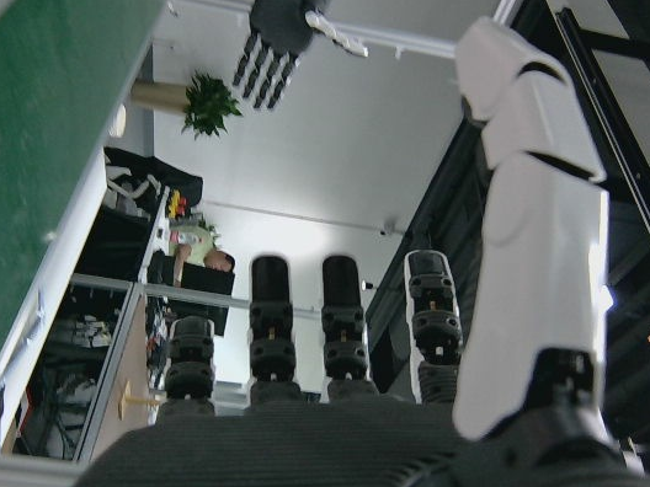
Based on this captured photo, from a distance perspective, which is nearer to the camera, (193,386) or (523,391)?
(523,391)

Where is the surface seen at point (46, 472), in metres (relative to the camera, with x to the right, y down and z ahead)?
(-0.306, 0.252, 0.609)

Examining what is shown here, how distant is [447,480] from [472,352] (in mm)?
29

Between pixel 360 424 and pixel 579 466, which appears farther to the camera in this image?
pixel 360 424

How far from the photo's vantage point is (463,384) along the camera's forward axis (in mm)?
123

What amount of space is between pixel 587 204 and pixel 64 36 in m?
0.459

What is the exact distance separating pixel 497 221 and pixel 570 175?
20mm

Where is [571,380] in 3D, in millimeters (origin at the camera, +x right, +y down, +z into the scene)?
(47, 26, 110)

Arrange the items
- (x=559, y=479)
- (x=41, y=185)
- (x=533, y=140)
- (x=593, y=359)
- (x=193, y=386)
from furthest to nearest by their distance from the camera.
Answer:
1. (x=41, y=185)
2. (x=193, y=386)
3. (x=533, y=140)
4. (x=593, y=359)
5. (x=559, y=479)

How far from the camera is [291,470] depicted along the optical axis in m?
0.109

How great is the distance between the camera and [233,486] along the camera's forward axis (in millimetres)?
105

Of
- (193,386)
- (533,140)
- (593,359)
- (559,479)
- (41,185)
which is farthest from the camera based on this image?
(41,185)

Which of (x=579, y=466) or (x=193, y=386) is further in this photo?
(x=193, y=386)

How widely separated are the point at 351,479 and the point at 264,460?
18 mm

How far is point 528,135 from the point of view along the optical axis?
5.32 inches

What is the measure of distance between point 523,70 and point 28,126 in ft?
1.269

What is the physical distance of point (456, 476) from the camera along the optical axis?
104 millimetres

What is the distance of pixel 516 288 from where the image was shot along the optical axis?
119 mm

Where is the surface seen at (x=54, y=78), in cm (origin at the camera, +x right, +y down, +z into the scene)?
(-21.7, -13.3, 45.3)

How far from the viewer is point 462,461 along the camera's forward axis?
0.109 m

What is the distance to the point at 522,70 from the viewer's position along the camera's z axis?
0.488 feet

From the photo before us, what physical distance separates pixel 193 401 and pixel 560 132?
0.472ft

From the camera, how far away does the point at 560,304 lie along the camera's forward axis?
113 millimetres
